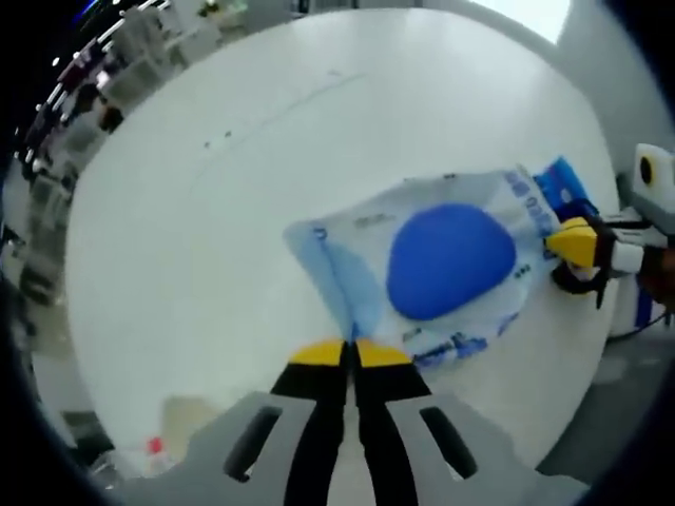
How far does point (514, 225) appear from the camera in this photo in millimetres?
147

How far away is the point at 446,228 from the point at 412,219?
0.025 metres

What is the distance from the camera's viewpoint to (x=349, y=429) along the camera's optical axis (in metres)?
0.132

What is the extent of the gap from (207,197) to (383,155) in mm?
198

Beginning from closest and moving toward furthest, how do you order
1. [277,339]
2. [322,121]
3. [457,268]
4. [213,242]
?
1. [457,268]
2. [277,339]
3. [213,242]
4. [322,121]

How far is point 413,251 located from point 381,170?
0.108 metres

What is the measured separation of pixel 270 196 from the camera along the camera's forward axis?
0.206m

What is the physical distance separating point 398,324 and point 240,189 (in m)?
0.196

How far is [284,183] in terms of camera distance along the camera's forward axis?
0.211 meters

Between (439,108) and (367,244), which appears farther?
(439,108)

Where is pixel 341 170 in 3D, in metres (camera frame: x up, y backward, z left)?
(0.078, -0.215, 0.004)

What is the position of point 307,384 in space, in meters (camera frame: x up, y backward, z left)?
(-0.051, -0.073, 0.014)

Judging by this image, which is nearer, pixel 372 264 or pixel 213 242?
pixel 372 264

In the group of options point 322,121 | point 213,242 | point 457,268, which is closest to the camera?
point 457,268

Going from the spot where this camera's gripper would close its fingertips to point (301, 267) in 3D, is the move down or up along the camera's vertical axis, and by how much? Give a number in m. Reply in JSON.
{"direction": "up", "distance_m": 0.035}

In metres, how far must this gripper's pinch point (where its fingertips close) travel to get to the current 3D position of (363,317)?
0.018

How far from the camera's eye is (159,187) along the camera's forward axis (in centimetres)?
22.1

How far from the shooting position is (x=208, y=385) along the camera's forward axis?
0.473ft

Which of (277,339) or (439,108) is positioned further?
(439,108)

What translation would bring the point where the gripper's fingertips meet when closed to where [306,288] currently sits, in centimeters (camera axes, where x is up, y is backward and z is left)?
(1.8, -5.1, 2.9)

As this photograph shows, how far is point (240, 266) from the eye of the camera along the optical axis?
0.183 m

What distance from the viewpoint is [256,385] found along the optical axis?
147 mm

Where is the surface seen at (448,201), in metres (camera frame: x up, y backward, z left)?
(0.035, -0.156, -0.079)

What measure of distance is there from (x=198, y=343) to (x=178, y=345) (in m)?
0.028

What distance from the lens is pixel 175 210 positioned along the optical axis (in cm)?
20.6

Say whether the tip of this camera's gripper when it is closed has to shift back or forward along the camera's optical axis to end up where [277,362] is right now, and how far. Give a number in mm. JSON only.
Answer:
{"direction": "forward", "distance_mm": 30}

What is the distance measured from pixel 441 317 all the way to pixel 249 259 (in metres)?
0.161
